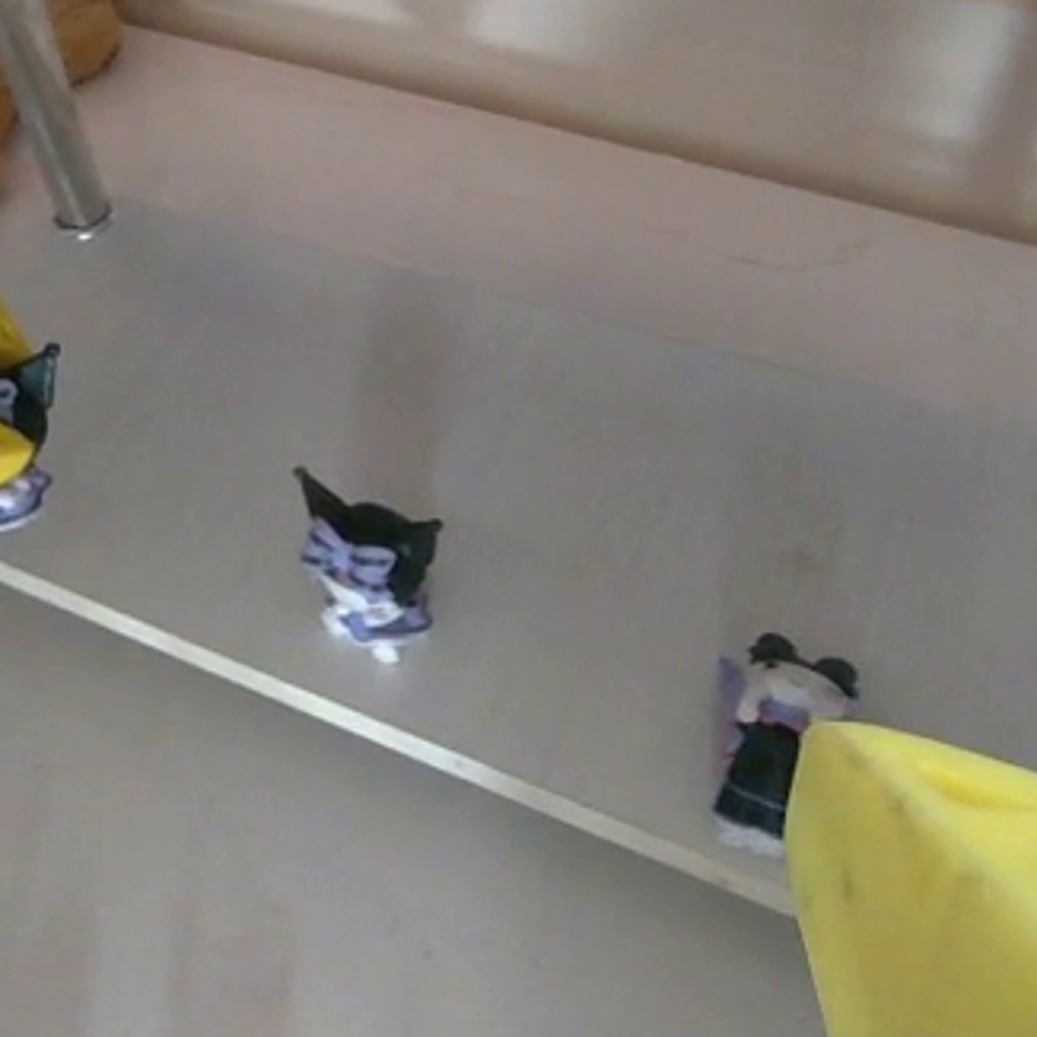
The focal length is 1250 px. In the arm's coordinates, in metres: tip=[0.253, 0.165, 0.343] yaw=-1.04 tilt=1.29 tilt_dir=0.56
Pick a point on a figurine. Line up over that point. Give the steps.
Figurine: at (370, 555)
Going straight down, the gripper lands: below the image
Error right in the image ≈ -0.018 m
Error up in the image ≈ 0.185 m
Image right, in the arm's axes = (cos(yaw), sin(yaw)) = (cos(-1.04), sin(-1.04)) = (0.506, -0.862)
Image up, in the arm's axes = (-sin(yaw), cos(yaw)) = (0.862, 0.506)
Move = error right × image right + error up × image up = -0.018 × (0.506, -0.862) + 0.185 × (0.862, 0.506) = (0.150, 0.109) m
Goal = tip + move = (0.253, 0.165) + (0.150, 0.109) = (0.403, 0.274) m
Length of the move = √(0.150² + 0.109²) = 0.185 m
Lined up before moving (within 0.02 m)? 0.185 ≥ 0.02, so no
